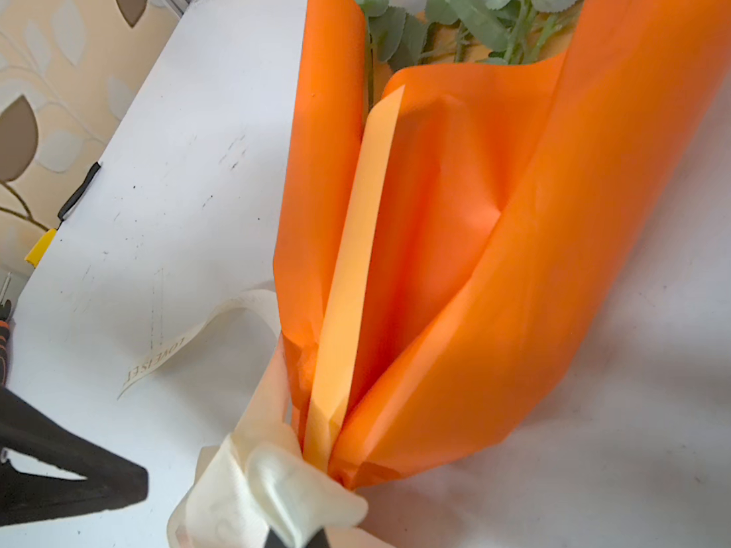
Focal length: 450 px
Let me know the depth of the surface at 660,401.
176 millimetres

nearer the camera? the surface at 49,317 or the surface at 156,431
The surface at 156,431

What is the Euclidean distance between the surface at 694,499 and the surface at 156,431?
282 millimetres

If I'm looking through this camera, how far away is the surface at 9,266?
557 millimetres

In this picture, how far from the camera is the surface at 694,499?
160 millimetres

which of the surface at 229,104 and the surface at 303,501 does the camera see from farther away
The surface at 229,104

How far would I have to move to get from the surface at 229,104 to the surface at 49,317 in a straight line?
296 millimetres

